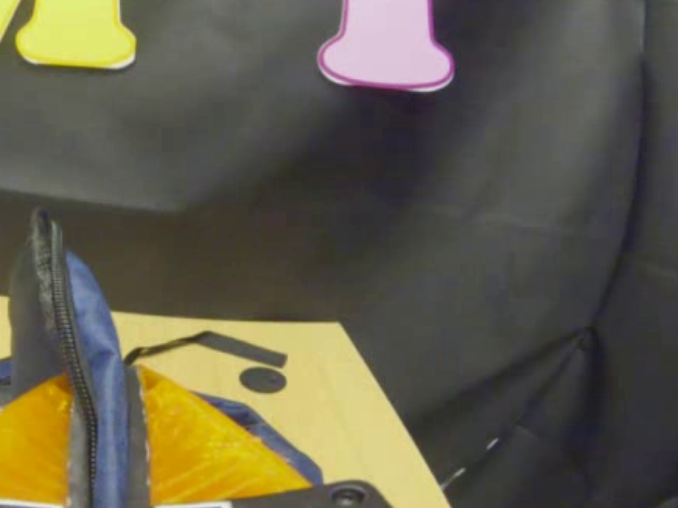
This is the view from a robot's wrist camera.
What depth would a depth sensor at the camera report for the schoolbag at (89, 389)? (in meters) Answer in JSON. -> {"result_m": 0.114}
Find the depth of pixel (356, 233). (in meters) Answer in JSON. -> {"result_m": 0.670}
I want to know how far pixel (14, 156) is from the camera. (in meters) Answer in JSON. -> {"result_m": 0.509}
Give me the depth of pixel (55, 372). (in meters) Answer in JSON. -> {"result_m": 0.126}
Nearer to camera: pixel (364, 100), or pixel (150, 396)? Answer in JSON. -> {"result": "pixel (150, 396)"}
